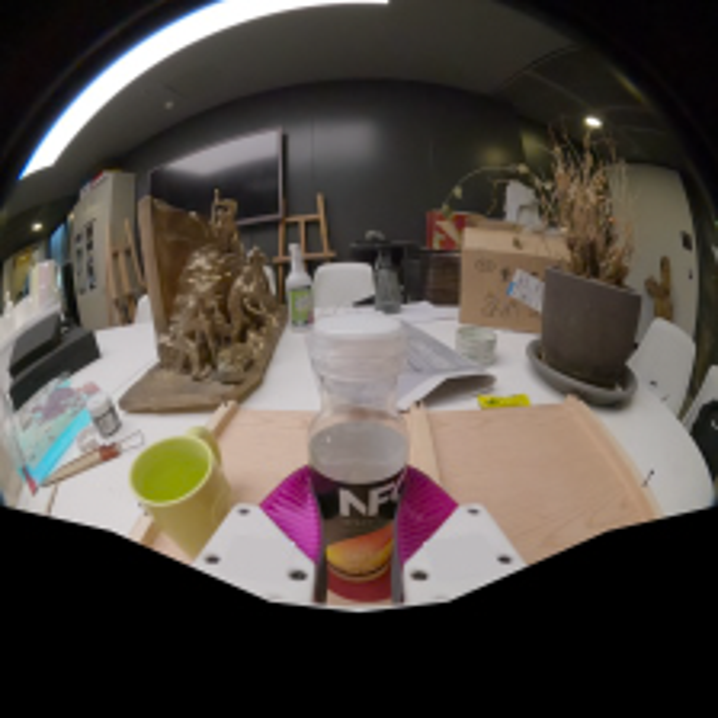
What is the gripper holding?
A clear plastic bottle

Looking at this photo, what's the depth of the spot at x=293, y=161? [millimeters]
1892mm.

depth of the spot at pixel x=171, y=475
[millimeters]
187mm.

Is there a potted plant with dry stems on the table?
Yes, there is

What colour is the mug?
Yellow-green

